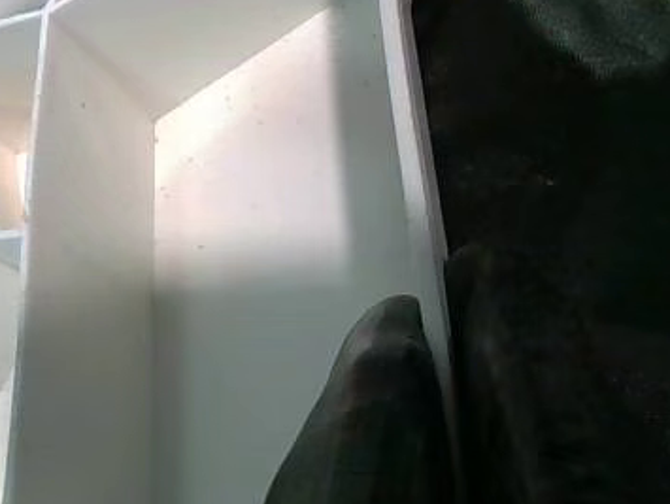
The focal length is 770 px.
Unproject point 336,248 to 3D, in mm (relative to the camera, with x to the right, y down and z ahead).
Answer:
(0, -1, 136)

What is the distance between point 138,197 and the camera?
15.1cm

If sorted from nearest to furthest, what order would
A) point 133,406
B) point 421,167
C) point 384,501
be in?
point 384,501 → point 421,167 → point 133,406

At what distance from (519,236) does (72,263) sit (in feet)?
0.25

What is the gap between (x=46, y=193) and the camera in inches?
5.15

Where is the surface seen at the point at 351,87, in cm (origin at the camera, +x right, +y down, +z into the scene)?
(0.3, -3.2, 14.7)

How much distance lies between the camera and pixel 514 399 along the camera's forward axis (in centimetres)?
6.5

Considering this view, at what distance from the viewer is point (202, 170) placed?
15.3cm

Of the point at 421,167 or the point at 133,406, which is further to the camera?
the point at 133,406

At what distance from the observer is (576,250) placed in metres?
0.12

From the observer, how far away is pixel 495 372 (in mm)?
69

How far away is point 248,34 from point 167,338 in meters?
0.06

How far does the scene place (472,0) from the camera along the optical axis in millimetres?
136

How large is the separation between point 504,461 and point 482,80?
0.08m

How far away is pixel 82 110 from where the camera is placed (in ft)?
0.47

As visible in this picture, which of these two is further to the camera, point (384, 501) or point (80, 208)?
point (80, 208)

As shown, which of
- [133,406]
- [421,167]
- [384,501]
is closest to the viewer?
[384,501]

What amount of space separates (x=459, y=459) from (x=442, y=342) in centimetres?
1.3

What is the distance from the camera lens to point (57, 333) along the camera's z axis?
12.4 cm

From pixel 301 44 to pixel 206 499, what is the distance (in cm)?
8.8

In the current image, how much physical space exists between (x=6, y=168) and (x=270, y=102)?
0.192ft

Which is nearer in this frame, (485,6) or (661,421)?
(661,421)

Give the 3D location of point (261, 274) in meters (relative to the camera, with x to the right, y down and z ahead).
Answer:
(-0.013, 0.004, 0.140)
